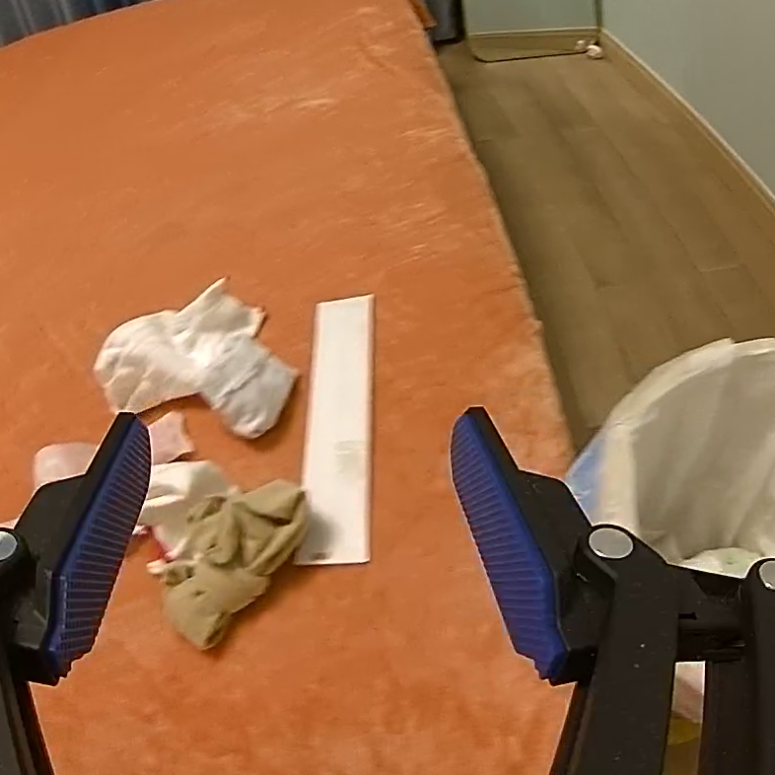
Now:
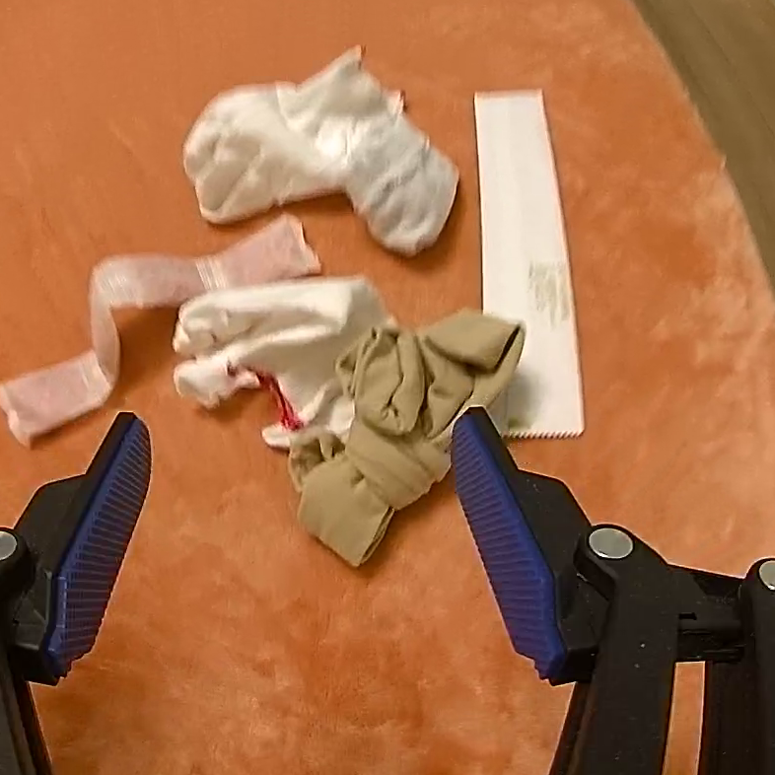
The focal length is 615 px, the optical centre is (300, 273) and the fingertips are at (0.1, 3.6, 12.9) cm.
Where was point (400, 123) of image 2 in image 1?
[247, 339]
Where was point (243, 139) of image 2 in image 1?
[134, 358]
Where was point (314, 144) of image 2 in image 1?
[189, 356]
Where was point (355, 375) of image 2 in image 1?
[194, 526]
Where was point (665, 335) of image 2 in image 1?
[441, 486]
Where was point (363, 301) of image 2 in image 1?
[205, 477]
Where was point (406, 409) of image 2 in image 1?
[225, 548]
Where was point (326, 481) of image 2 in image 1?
[179, 595]
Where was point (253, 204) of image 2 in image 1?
[147, 403]
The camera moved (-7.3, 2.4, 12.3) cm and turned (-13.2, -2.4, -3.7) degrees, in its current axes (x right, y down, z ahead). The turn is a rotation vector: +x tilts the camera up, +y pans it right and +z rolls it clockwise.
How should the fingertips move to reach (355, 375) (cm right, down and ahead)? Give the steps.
In image 1: (194, 526)
Lens distortion: too large to triangulate
Depth by eye ≈ 22.3 cm
Right of the camera = (x - centre x) × depth / focal length = (355 - 300) × 22.3 / 615 = 2.0 cm
Down from the camera = (y - centre y) × depth / focal length = (375 - 273) × 22.3 / 615 = 3.7 cm
Offset = (right, down, depth) - fingertips = (2.0, 3.7, 22.3) - (0.1, 3.6, 12.9) = (1.9, 0.1, 9.4) cm
Is that point where the fingertips would close? no
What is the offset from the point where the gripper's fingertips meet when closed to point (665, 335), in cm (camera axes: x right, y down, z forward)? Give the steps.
In image 1: (441, 486)
Lens distortion: too large to triangulate
Depth by eye ≈ 25.0 cm
Right of the camera ≈ 17.1 cm
Down from the camera ≈ 2.9 cm
Offset = (right, down, depth) - fingertips = (17.1, 2.9, 25.0) - (0.1, 3.6, 12.9) = (17.0, -0.7, 12.1) cm
Is that point where the fingertips would close? no
